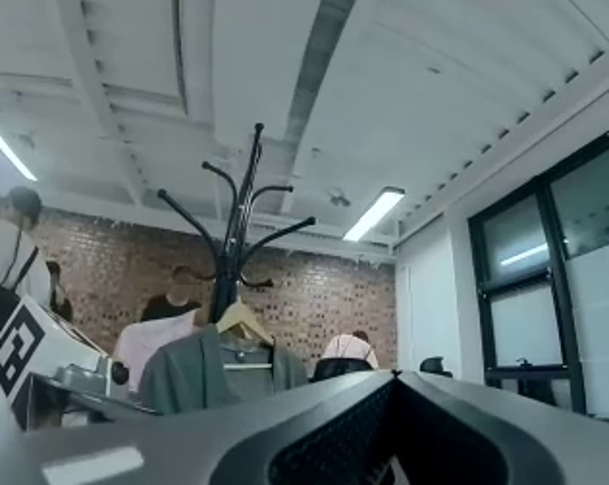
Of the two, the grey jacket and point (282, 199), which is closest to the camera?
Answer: grey jacket
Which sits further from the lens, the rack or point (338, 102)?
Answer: point (338, 102)
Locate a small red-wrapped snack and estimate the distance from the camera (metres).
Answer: small red-wrapped snack not found
